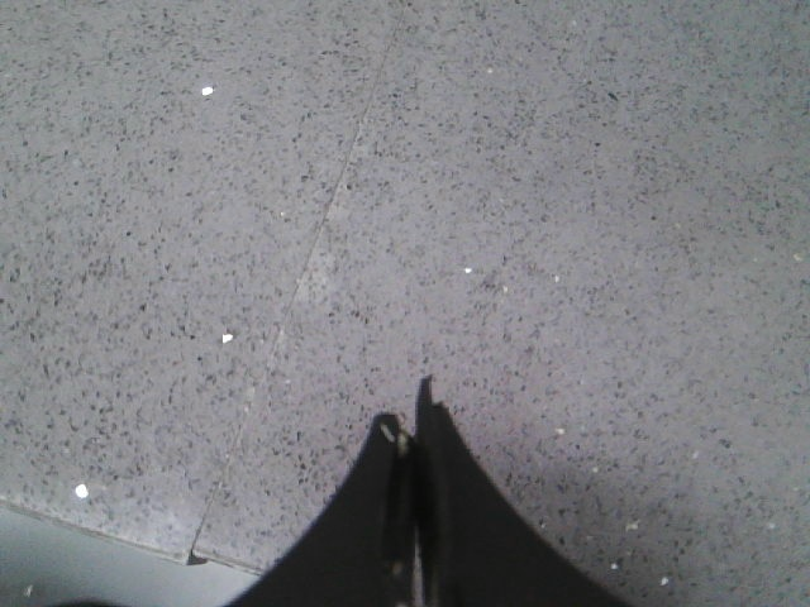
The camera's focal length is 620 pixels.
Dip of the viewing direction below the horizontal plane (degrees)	69 degrees
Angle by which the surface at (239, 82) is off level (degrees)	0 degrees
